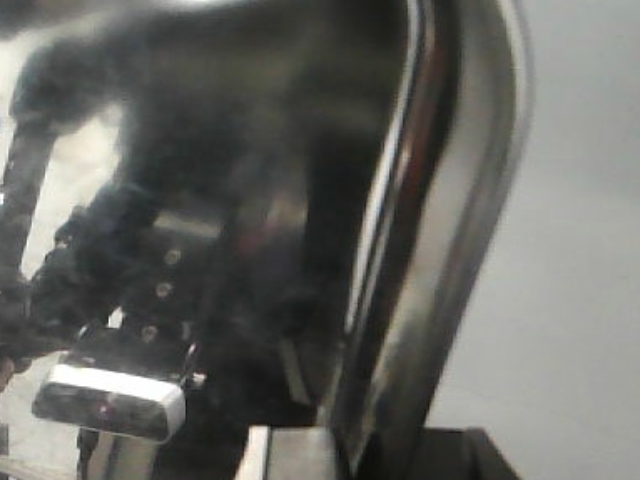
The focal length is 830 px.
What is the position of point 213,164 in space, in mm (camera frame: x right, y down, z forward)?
(-22, -16, 176)

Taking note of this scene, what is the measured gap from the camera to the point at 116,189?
181 mm

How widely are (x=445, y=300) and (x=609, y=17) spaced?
0.984 meters

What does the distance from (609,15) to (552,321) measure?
0.383 meters

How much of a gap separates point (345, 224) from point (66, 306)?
0.220ft

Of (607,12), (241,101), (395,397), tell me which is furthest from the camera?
(607,12)

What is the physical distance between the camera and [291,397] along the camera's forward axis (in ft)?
0.589

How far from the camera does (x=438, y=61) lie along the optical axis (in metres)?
0.150

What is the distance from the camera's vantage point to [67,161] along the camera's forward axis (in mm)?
180

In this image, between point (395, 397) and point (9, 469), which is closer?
point (395, 397)

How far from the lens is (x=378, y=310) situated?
0.152m

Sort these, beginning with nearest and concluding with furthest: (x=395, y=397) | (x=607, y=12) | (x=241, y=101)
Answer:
(x=395, y=397) → (x=241, y=101) → (x=607, y=12)

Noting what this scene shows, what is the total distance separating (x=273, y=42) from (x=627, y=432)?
93.8 cm

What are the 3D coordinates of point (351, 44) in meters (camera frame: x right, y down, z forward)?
(0.006, -0.037, 0.158)

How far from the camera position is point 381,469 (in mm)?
112

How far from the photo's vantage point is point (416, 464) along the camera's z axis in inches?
4.33

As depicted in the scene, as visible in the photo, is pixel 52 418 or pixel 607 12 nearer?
pixel 52 418

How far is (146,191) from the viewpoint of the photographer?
7.04 inches

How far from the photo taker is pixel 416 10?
0.505 ft

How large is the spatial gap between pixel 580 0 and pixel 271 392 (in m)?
0.947

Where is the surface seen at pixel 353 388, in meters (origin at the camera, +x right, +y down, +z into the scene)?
(0.006, 0.027, 0.147)

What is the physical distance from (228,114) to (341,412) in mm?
66
